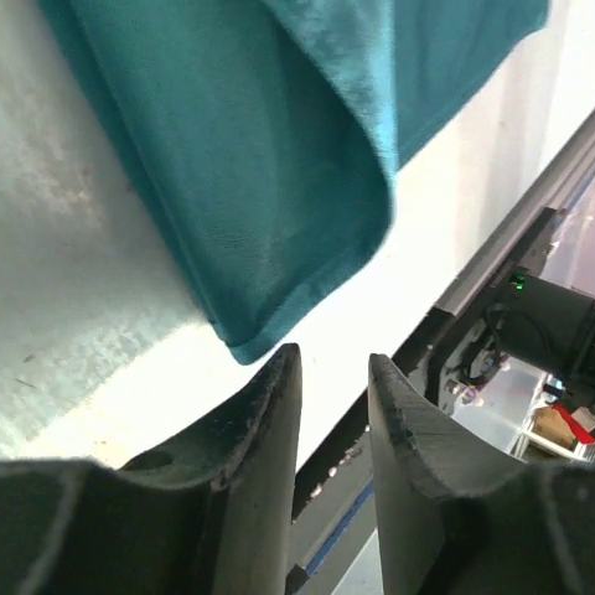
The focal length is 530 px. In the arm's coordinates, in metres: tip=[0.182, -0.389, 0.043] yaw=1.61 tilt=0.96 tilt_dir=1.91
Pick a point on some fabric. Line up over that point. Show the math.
Fabric: pixel (239, 89)
Where the gripper would land: (268, 332)
Offset right in the image ~ 0.007 m (as if seen from straight overhead; perspective puts the point's pixel left of the landing spot)
Offset up in the image ~ 0.068 m
Image right, in the arm's axes = (cos(yaw), sin(yaw)) = (cos(1.61), sin(1.61)) = (-0.039, 0.999)
Image up, in the arm's axes = (-sin(yaw), cos(yaw)) = (-0.999, -0.039)
Move = offset right * image right + offset up * image up = 0.007 * (-0.039, 0.999) + 0.068 * (-0.999, -0.039) = (-0.068, 0.004) m
New position = tip + move = (0.182, -0.389) + (-0.068, 0.004) = (0.114, -0.385) m
Distance to move = sqrt((-0.068)**2 + 0.004**2) = 0.068 m
Lined up before the move (within 0.02 m)? 0.068 >= 0.02, so no
